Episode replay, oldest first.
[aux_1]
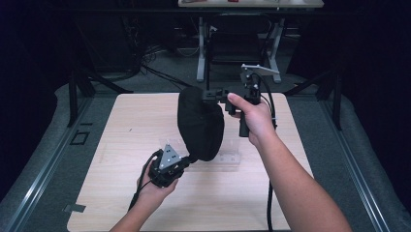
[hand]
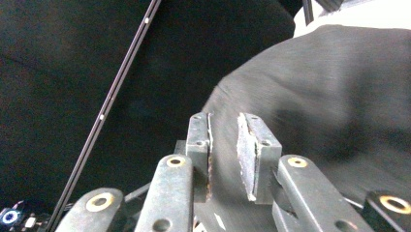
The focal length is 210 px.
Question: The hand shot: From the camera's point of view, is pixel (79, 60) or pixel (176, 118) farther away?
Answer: Pixel (176, 118)

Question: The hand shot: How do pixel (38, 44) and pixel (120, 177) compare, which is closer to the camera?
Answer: Pixel (38, 44)

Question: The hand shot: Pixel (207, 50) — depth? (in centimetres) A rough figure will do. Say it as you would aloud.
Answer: One hundred eighteen centimetres

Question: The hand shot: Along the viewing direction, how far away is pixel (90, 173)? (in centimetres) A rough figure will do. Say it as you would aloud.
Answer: One hundred fifteen centimetres

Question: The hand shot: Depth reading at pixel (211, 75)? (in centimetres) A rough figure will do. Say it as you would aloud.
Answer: One hundred twenty-two centimetres

